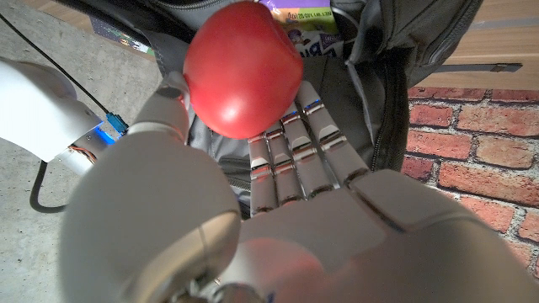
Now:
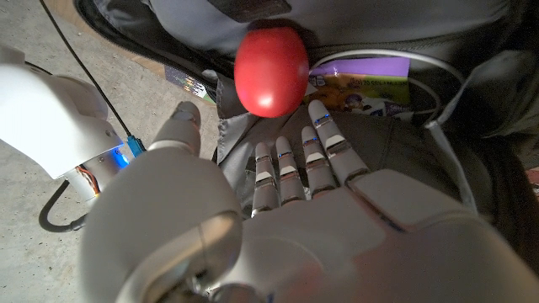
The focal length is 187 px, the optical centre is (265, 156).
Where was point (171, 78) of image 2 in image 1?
[101, 31]
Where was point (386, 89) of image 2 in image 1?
[318, 21]
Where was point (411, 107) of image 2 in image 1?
[340, 36]
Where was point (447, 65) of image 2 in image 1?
out of view
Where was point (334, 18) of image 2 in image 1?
out of view
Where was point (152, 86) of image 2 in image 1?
[78, 44]
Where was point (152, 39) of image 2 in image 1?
out of view
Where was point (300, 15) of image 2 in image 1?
out of view
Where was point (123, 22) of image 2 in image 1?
out of view
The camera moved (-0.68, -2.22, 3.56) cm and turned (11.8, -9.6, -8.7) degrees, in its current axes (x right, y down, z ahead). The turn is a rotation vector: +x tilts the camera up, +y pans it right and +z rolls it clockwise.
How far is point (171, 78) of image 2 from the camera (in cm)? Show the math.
Same point in image 1: (101, 31)
Lens distortion: small, but non-square pixels can throw off triangulation
Depth by eye ≈ 52.5 cm
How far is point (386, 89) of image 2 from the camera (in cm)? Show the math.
Same point in image 1: (318, 21)
Lens distortion: small, but non-square pixels can throw off triangulation
Depth by eye ≈ 18.9 cm
